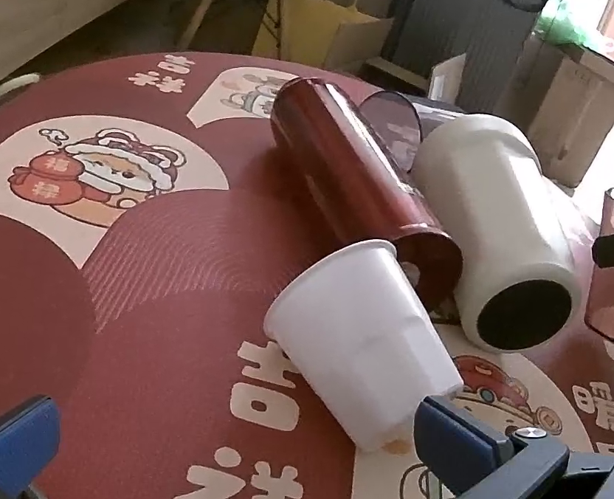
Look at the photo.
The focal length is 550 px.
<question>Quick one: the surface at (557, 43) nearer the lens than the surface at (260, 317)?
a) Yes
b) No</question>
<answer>b) No</answer>
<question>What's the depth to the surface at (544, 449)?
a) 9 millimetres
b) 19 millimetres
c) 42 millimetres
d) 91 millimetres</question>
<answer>d) 91 millimetres</answer>
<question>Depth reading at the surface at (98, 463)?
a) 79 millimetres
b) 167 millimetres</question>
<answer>b) 167 millimetres</answer>
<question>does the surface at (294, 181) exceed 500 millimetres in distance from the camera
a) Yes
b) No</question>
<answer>b) No</answer>
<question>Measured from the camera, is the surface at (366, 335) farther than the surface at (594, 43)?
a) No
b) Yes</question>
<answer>a) No</answer>
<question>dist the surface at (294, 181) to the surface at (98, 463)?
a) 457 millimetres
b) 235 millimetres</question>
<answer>b) 235 millimetres</answer>
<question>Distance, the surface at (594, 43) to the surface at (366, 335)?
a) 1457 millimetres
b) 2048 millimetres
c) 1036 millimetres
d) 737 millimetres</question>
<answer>b) 2048 millimetres</answer>
